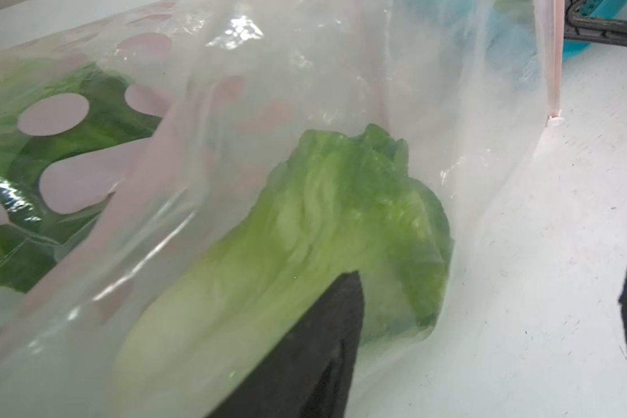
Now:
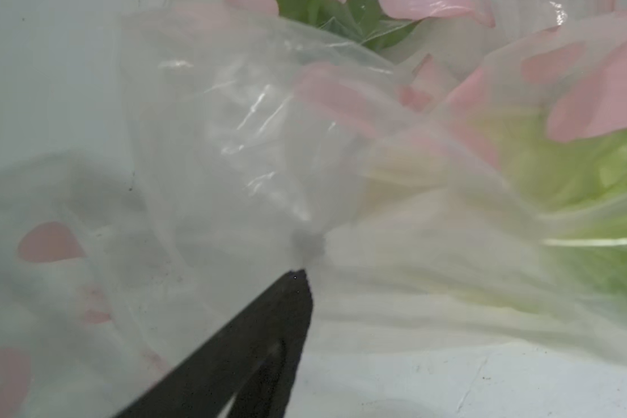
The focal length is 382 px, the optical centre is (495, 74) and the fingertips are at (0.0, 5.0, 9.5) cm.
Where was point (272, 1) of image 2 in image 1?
out of view
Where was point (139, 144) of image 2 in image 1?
out of view
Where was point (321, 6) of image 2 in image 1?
[1, 236]
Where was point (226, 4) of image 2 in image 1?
out of view
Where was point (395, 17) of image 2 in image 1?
[74, 211]
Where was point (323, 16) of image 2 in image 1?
[11, 243]
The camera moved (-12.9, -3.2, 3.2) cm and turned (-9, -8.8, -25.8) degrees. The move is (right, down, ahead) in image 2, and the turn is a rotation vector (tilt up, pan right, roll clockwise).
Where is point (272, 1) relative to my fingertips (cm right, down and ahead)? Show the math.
Match in image 1: out of view, so can't triangulate
Depth by eye ≈ 17.5 cm
Right of the camera ≈ -10.2 cm
Down from the camera ≈ -3.1 cm
Offset = (right, down, depth) - fingertips = (-10.2, -3.1, 17.5) - (0.0, 5.0, 9.5) = (-10.2, -8.1, 8.0) cm
Between the fingers? no
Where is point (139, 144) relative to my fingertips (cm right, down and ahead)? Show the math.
Match in image 1: out of view, so can't triangulate
Depth by eye ≈ 21.9 cm
Right of the camera ≈ -20.5 cm
Down from the camera ≈ 3.8 cm
Offset = (right, down, depth) - fingertips = (-20.5, 3.8, 21.9) - (0.0, 5.0, 9.5) = (-20.5, -1.2, 12.4) cm
Between the fingers? no
